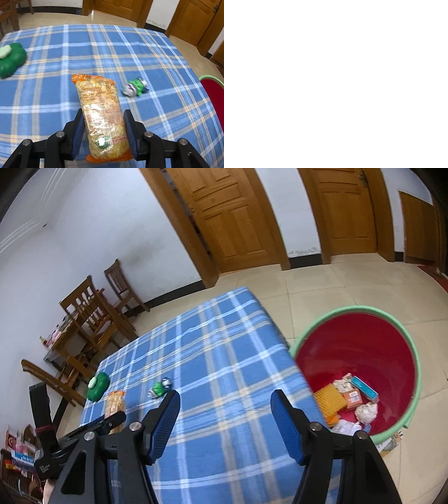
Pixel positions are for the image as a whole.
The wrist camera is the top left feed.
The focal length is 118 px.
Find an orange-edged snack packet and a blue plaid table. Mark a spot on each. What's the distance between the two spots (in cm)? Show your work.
Orange-edged snack packet: pixel (100, 108), depth ≈ 11.2 cm
Blue plaid table: pixel (50, 100), depth ≈ 16.6 cm
Offset across the image ≈ 8.2 cm
Depth offset = 16.6 - 11.2 = 5.4 cm
Distance = √(offset across the image² + depth offset²) = √(8.2² + 5.4²) = 9.8 cm
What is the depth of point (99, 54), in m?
0.248
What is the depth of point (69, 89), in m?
0.185
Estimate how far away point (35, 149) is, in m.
0.062
